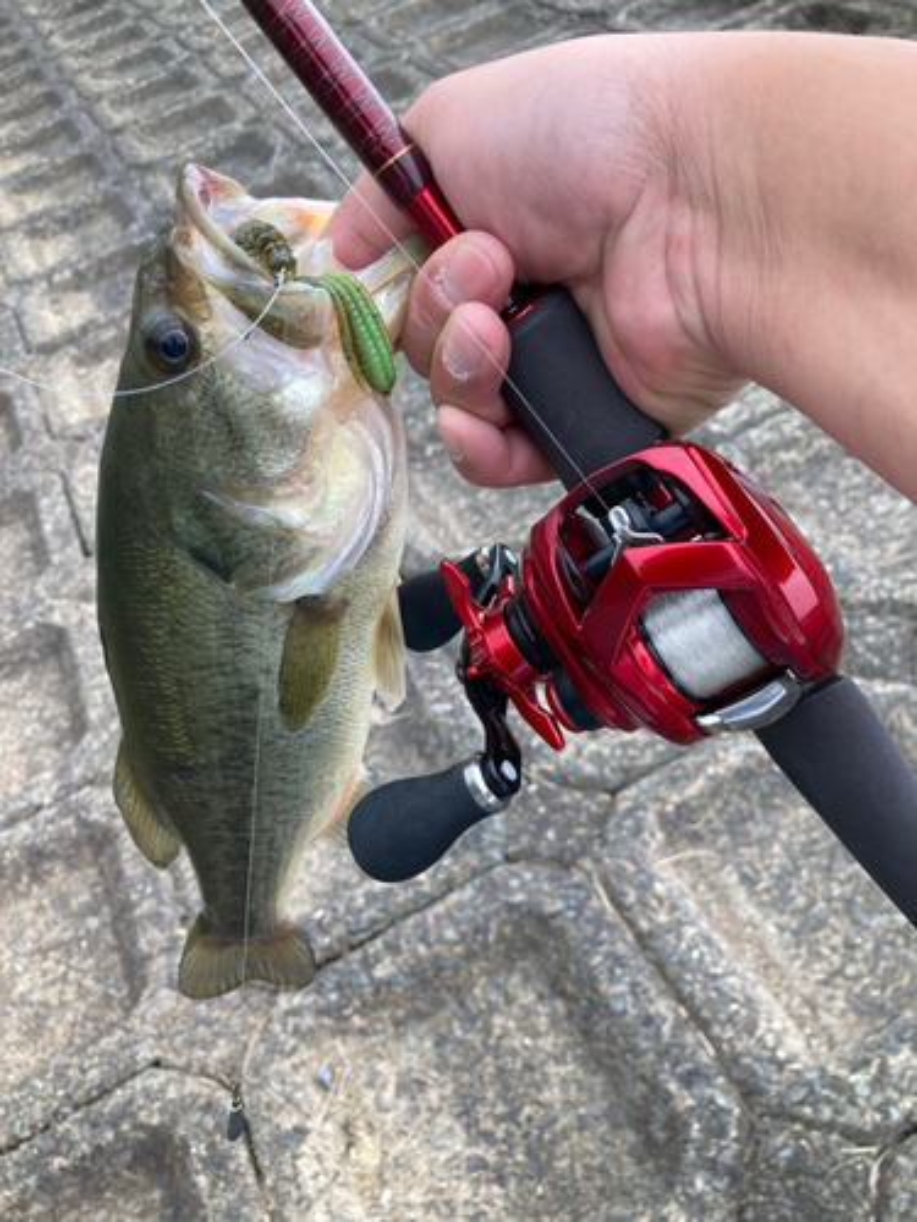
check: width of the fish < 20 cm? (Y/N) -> Y
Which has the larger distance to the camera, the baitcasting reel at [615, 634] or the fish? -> the fish
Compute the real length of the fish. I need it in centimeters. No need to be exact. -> 19 cm
